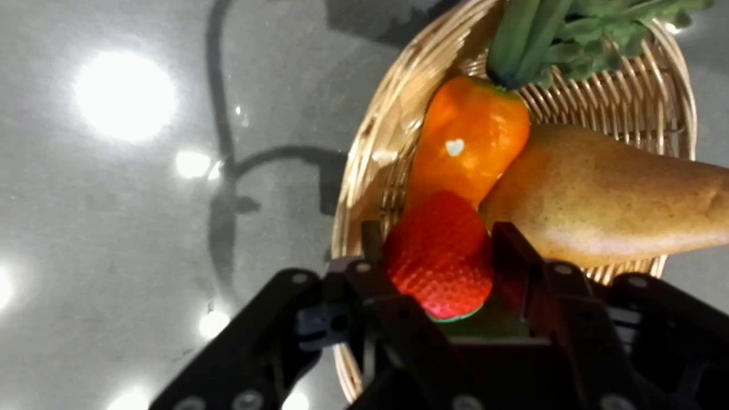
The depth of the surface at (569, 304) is 10.2cm.
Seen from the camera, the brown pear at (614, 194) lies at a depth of 15.5cm.
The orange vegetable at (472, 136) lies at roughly 16.3cm from the camera.
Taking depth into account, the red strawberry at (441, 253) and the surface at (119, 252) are 15.5cm apart.
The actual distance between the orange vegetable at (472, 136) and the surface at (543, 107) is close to 7.2cm.
